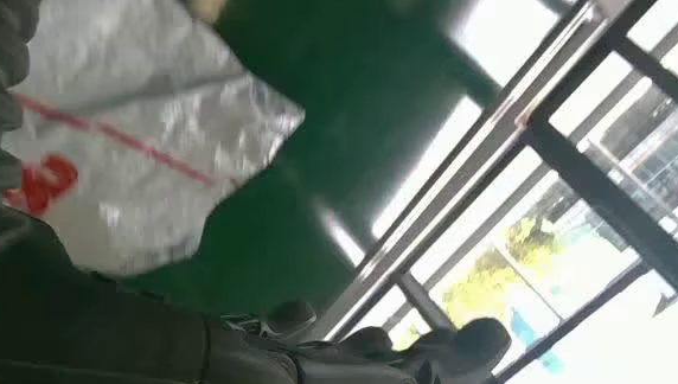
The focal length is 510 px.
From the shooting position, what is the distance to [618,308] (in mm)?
1594

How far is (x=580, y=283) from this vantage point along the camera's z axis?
5.450 feet

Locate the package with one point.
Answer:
(130, 123)

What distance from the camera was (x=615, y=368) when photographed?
1.584m

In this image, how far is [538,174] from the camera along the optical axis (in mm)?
1761

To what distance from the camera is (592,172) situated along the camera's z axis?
1664 millimetres

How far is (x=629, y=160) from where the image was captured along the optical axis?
63.26 inches

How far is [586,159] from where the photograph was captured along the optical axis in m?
1.677

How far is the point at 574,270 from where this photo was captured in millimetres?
1677
